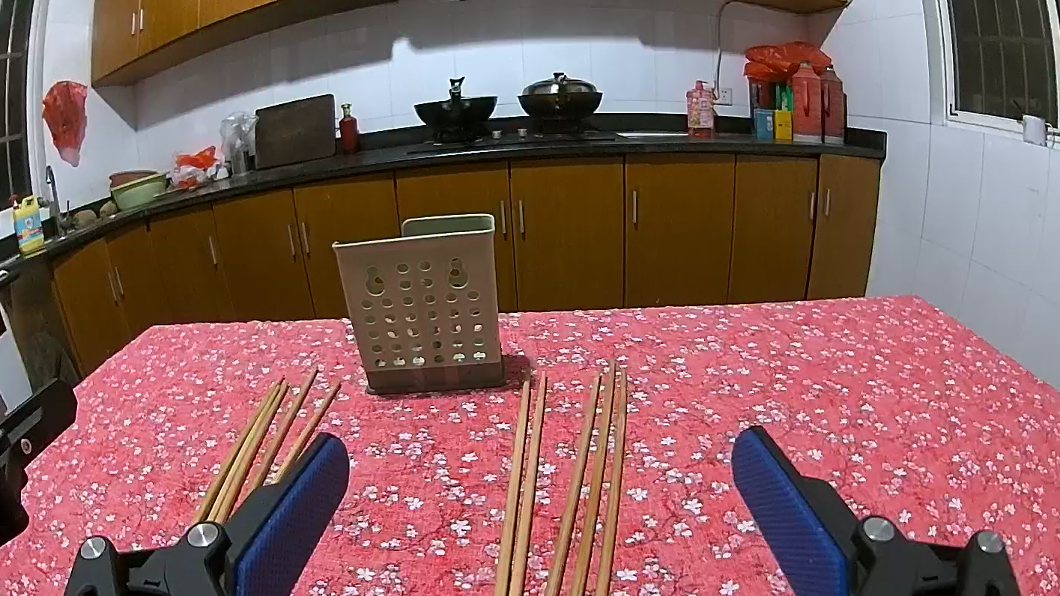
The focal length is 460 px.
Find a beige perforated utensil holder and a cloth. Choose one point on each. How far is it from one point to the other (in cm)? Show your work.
Beige perforated utensil holder: at (419, 293), depth ≈ 36.9 cm
Cloth: at (881, 397), depth ≈ 33.9 cm
Gap in the image plane ≈ 42.7 cm
Depth gap = 36.9 − 33.9 = 3.0 cm
Distance = √(gap in the image plane² + depth gap²) = √(42.7² + 3.0²) = 42.8 cm
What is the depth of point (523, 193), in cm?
148.9
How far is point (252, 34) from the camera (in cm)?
161.1
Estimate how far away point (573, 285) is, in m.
1.622
